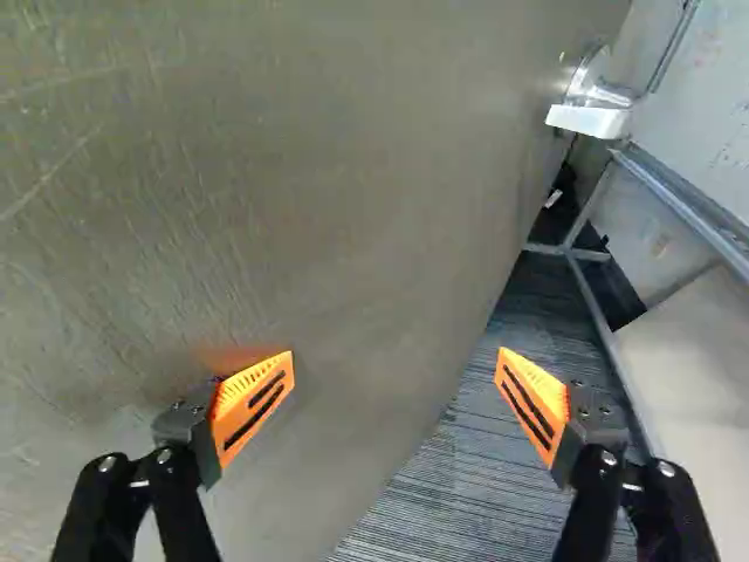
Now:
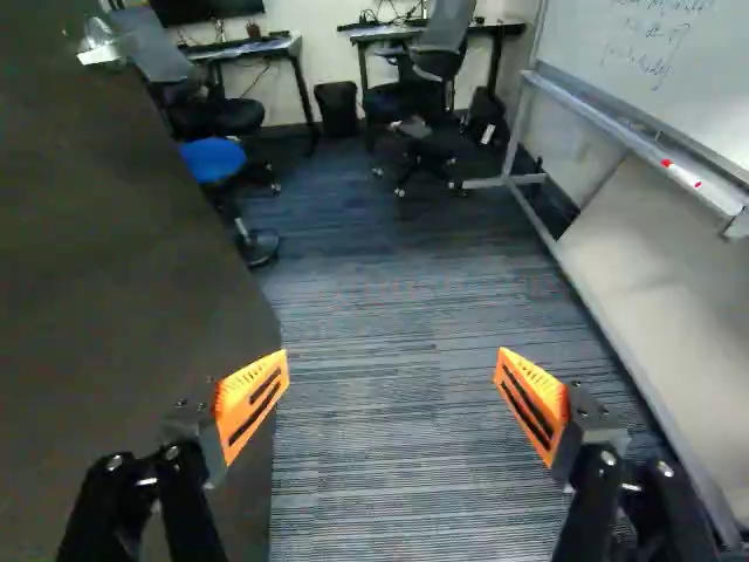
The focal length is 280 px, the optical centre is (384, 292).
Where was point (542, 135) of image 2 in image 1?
[614, 214]
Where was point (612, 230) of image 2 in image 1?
[684, 342]
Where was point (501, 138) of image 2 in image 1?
[566, 206]
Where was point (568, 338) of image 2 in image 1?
hidden
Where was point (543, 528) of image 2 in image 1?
out of view
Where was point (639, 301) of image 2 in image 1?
[702, 435]
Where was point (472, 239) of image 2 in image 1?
[517, 305]
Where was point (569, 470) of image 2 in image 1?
on the gripper
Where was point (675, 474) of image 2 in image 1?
on the gripper
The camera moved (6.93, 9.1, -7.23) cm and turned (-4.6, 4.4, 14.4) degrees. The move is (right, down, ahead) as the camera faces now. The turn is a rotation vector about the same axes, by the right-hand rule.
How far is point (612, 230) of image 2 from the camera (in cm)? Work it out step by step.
In image 1: (684, 342)
Lens distortion: too large to triangulate
Estimated depth ~ 114.0 cm
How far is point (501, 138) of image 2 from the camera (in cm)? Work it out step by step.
In image 1: (566, 206)
Lens distortion: small
Corrected for the turn = (566, 206) rotated by (4.6, -4.4, -14.4) degrees = (513, 145)
Shift in x = 513 - 501 = 12 px
Pixels from centre = 513 - 384 = 129 px
Depth = (focal length * move right - pixels from centre * move ahead) / shift = (280 * 6.93 - 129 * (-7.23)) / 12 = (1940.4 - (-932.67)) / 12 = 2873.07 / 12 = 239.4 cm
